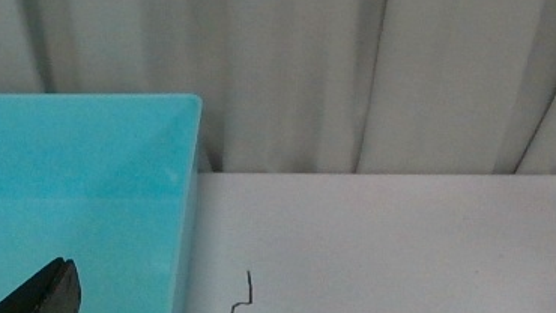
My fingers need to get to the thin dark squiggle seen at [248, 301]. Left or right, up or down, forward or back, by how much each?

Estimate: 0.6 inches to the left, 9.8 inches down and 9.3 inches forward.

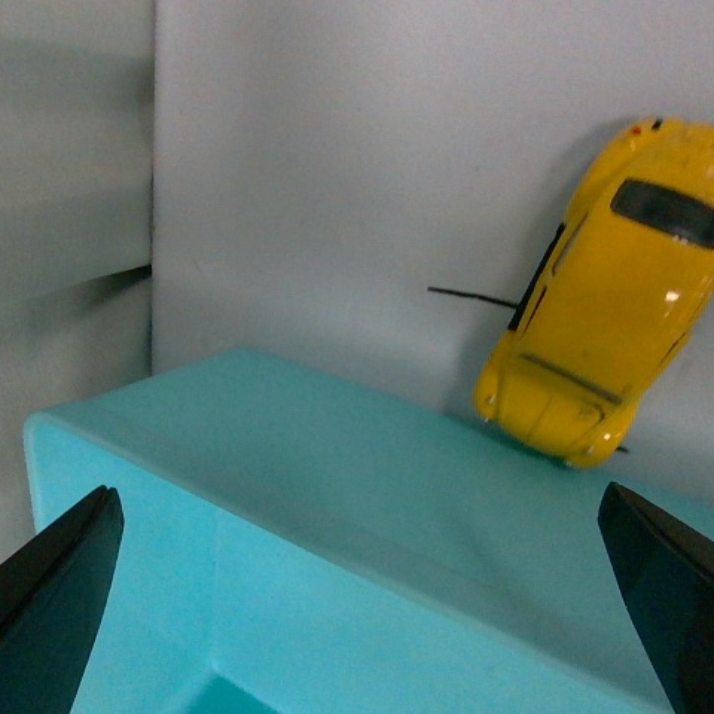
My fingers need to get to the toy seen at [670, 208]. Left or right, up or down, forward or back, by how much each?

Estimate: 3.2 inches to the right, 1.2 inches up and 2.6 inches forward.

